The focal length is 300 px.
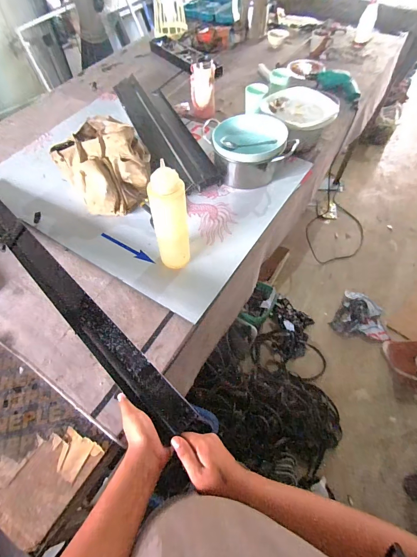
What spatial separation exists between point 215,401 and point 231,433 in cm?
14.8

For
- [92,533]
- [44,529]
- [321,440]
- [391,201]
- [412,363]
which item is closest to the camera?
[92,533]

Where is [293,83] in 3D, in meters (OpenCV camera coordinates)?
(0.343, -0.777, 1.308)

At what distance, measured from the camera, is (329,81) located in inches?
52.67

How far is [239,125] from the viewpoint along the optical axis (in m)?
0.994

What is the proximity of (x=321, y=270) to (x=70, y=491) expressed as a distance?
169.3 cm

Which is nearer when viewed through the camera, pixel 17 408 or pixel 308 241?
pixel 17 408

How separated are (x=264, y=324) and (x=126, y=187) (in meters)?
0.975

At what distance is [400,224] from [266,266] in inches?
40.01

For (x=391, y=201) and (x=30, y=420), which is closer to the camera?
(x=30, y=420)

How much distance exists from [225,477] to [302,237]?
1.659 m

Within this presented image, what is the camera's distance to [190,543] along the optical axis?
0.935 ft

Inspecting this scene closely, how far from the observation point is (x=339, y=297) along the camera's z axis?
1.758 meters

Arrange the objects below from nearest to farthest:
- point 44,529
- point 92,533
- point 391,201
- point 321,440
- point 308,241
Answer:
point 92,533 < point 44,529 < point 321,440 < point 308,241 < point 391,201

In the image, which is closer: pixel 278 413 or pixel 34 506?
pixel 34 506

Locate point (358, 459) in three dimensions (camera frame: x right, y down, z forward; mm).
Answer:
(652, 795, 1261)

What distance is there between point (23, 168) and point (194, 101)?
683mm

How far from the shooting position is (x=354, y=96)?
1300 mm

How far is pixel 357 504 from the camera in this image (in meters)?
1.158

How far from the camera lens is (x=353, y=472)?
4.024 feet

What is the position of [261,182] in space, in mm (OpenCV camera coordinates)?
(163, -293, 975)

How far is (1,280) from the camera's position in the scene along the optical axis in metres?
0.784

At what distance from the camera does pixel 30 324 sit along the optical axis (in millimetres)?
704
